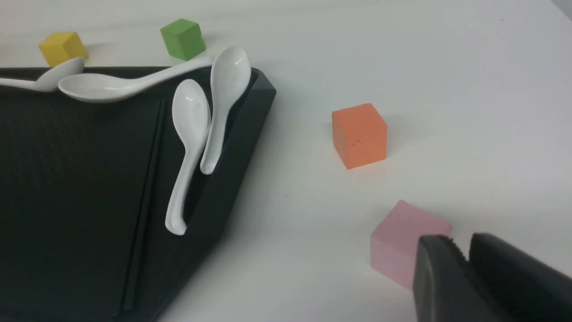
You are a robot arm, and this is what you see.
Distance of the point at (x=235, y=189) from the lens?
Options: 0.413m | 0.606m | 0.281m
0.281m
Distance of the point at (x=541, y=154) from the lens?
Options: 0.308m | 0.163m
0.308m
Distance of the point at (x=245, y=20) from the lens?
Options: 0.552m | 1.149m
0.552m
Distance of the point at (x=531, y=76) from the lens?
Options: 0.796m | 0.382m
0.382m
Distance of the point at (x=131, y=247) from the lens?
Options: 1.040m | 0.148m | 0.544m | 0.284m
0.284m
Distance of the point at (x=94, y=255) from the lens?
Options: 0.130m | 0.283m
0.283m
